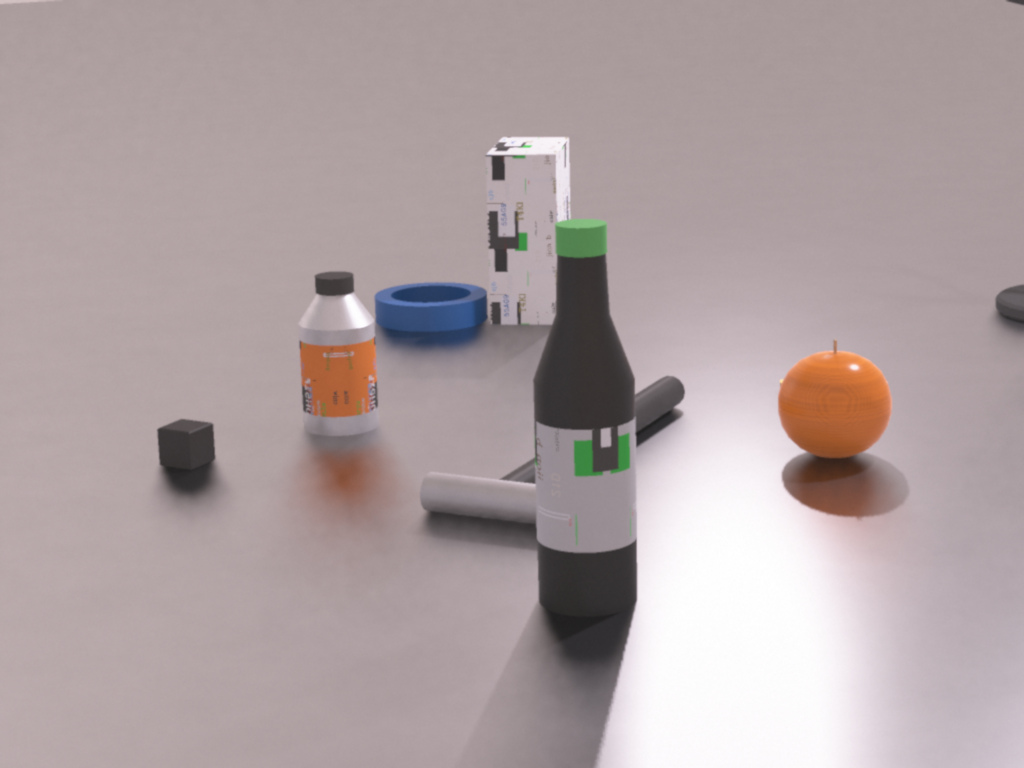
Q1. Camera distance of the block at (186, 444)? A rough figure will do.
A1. 162 centimeters

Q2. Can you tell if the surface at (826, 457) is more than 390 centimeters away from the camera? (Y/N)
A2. N

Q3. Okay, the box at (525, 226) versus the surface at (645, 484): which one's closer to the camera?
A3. the surface at (645, 484)

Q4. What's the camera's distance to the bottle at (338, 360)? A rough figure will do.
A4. 169 centimeters

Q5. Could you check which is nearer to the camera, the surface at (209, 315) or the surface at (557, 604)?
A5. the surface at (557, 604)

